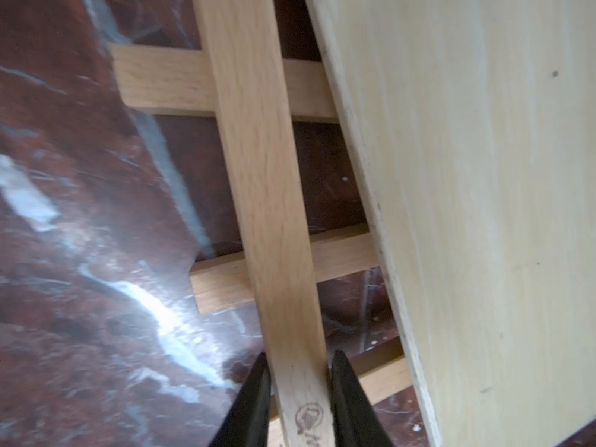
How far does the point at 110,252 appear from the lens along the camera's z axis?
0.358ft

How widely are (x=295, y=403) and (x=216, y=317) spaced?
0.060 metres

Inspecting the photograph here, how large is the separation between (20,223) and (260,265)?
10.1cm

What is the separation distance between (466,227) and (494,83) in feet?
0.170

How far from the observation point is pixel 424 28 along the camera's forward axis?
0.278 feet

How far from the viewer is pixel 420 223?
9.3 cm

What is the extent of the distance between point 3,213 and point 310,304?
12.2cm

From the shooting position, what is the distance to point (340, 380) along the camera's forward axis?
78 mm

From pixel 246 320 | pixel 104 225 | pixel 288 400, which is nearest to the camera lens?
pixel 288 400

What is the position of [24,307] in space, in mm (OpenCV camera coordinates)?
(-115, 33, 106)

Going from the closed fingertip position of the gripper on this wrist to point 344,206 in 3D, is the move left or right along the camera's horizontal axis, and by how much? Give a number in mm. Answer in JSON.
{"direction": "right", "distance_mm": 24}

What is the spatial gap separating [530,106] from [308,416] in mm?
139

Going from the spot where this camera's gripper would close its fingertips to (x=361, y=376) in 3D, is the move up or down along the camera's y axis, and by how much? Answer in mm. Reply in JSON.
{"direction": "down", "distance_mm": 21}

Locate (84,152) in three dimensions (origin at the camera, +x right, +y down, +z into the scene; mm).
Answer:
(-84, -26, 99)

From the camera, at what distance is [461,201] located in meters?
0.097

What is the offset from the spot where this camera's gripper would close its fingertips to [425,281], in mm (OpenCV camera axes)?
(49, -29, 1)

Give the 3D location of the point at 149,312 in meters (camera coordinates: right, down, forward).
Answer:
(-0.070, 0.039, 0.119)

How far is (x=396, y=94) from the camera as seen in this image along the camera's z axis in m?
0.084

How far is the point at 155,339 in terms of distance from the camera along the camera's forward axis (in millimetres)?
122

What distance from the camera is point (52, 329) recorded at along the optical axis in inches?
4.34

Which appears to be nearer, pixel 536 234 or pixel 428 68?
pixel 428 68

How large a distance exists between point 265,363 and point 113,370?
8.7 cm

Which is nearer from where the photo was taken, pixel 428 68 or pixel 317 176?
pixel 428 68

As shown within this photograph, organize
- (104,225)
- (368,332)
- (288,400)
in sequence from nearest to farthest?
(288,400), (104,225), (368,332)

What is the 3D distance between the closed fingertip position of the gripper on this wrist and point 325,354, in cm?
1.5

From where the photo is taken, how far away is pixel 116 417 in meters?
0.127

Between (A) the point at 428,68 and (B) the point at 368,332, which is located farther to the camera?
(B) the point at 368,332
